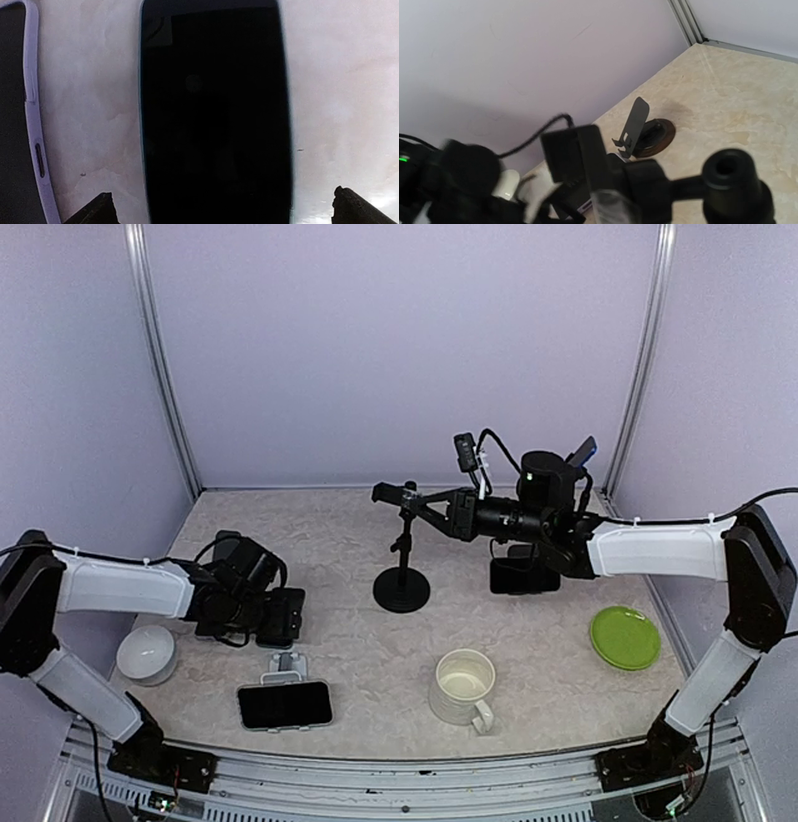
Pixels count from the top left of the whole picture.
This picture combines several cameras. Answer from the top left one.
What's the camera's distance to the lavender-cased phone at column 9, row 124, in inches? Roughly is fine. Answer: 4 inches.
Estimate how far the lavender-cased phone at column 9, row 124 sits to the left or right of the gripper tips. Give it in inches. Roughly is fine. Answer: Left: 5 inches.
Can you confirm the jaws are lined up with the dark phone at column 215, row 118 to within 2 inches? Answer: Yes.
